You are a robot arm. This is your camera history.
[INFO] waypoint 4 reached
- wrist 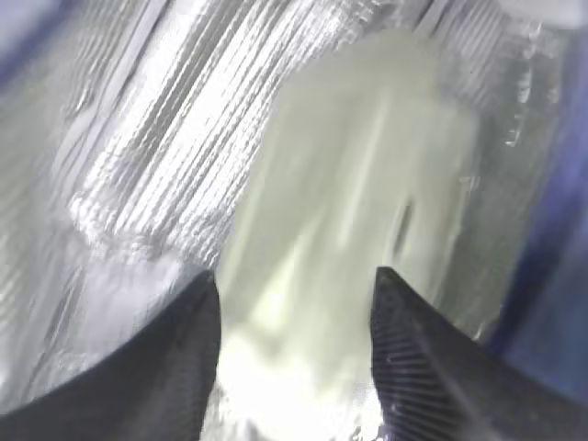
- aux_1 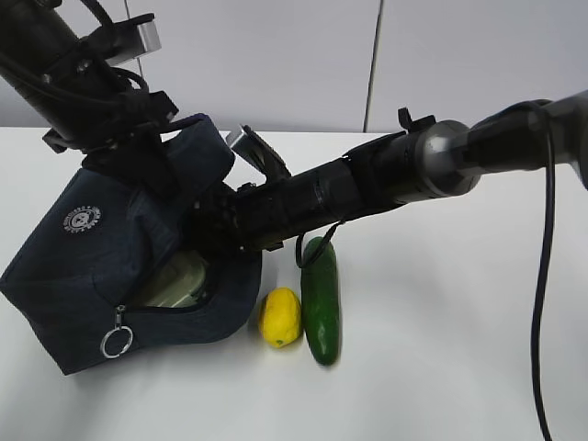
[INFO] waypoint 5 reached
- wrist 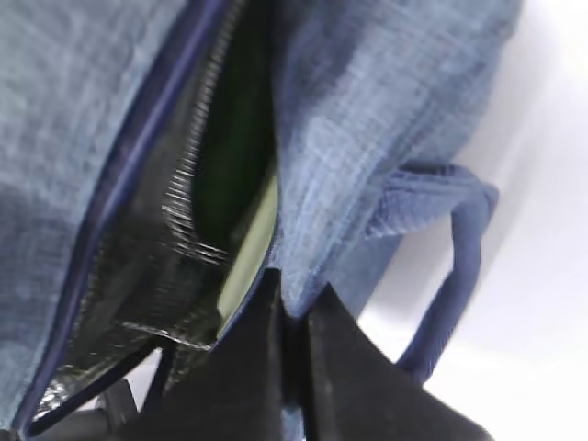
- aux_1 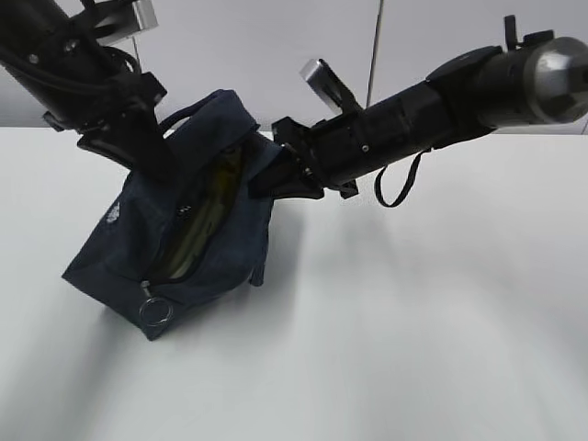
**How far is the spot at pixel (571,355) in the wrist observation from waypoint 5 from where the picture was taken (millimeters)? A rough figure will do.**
It's 191 mm away.

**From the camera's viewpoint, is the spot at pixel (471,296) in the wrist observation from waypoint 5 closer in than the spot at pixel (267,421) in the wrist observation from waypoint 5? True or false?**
false

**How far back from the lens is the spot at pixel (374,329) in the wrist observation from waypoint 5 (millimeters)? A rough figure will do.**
Approximately 274 mm.

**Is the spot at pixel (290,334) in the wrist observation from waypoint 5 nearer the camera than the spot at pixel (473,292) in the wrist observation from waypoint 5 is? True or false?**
true

